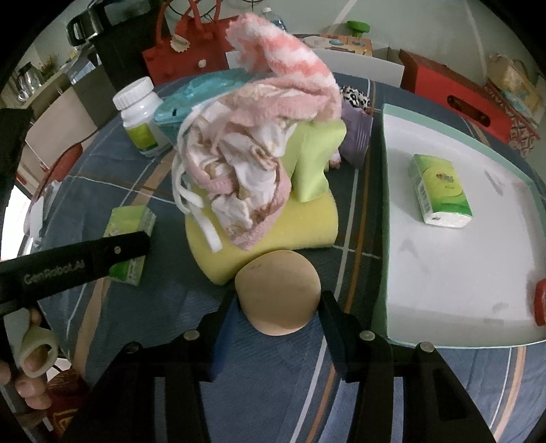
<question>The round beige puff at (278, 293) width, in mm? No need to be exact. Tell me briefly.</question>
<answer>roughly 48 mm</answer>
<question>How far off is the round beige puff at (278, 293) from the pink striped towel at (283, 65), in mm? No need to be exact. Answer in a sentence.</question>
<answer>It's about 132 mm.</answer>
